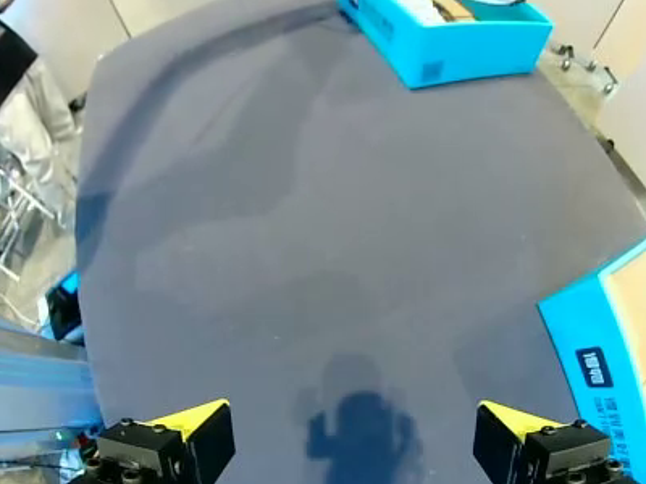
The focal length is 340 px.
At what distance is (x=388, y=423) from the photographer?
1.174 feet

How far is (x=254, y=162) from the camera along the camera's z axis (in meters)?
0.509

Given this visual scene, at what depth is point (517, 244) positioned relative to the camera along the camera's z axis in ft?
1.402

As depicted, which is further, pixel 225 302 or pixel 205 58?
pixel 205 58

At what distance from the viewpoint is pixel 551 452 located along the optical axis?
0.054m

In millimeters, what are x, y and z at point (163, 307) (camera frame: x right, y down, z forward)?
(-225, 85, 436)

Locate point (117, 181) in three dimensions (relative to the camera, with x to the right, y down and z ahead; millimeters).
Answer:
(-373, -119, 531)

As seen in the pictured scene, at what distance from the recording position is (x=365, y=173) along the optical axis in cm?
48.5

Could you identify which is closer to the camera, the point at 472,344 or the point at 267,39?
the point at 472,344

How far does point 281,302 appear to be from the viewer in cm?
42.5

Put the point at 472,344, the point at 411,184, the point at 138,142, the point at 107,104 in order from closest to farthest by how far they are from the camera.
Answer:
the point at 472,344
the point at 411,184
the point at 138,142
the point at 107,104

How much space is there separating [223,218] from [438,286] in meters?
0.311

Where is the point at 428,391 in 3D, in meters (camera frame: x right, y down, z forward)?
(0.126, 0.179, 0.368)

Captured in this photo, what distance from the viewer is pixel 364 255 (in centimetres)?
43.9

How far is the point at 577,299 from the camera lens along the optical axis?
0.996 ft

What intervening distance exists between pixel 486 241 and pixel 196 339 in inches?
16.40

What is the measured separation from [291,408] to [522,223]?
411 mm

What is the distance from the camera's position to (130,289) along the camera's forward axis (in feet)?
1.480

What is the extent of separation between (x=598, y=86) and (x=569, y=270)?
2.230m

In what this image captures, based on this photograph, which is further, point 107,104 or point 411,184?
point 107,104

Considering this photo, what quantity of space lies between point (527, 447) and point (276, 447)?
37.0 cm

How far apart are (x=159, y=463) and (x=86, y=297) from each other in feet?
1.728

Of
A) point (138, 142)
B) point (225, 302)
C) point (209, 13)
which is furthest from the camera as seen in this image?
point (209, 13)
